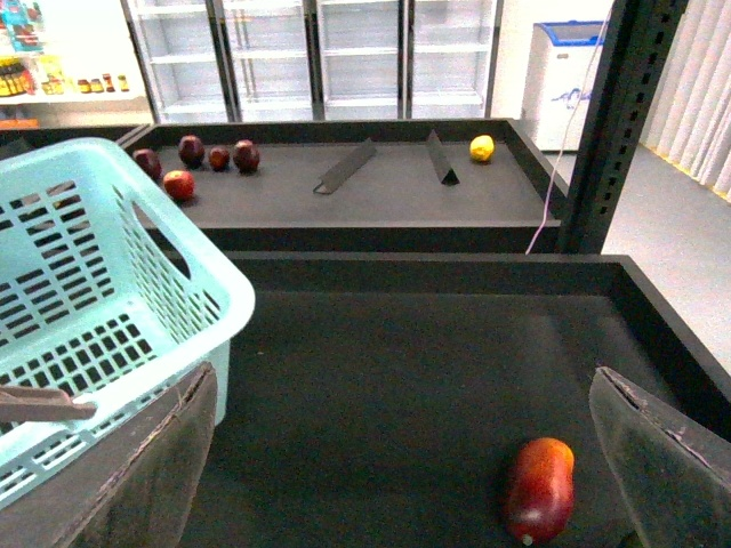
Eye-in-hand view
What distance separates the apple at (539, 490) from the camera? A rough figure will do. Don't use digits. Four hundred forty-six millimetres.
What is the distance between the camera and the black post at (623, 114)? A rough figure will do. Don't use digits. Six hundred fifty-eight millimetres.
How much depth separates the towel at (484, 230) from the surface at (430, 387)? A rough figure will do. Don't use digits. Not visible.
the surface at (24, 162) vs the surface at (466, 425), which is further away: The surface at (466, 425).
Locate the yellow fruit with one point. (482, 147)
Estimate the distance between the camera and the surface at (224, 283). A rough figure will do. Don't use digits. Three hundred thirty-five millimetres.
